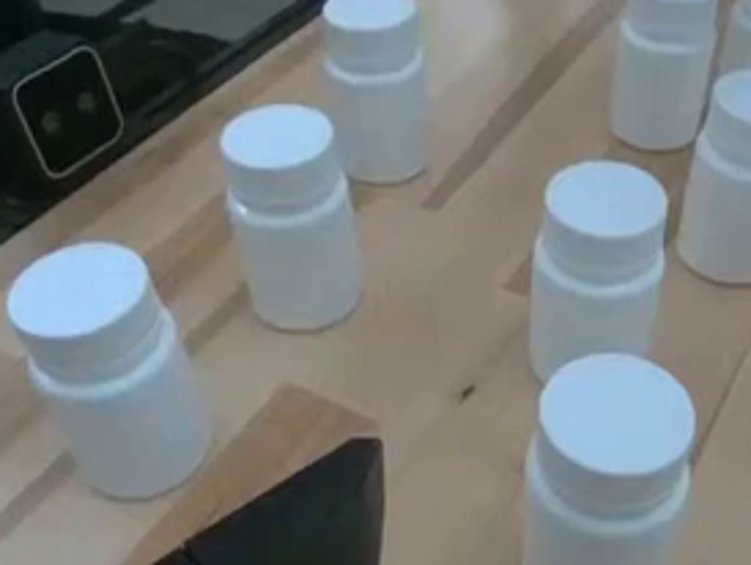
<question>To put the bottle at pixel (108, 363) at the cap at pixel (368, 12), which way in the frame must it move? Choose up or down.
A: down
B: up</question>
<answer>B</answer>
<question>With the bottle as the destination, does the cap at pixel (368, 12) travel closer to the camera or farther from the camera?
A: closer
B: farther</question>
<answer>A</answer>
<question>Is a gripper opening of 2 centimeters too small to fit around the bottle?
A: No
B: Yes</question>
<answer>B</answer>
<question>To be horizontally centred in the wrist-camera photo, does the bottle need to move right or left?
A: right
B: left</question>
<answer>A</answer>
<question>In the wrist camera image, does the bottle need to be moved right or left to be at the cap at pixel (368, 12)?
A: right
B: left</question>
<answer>A</answer>
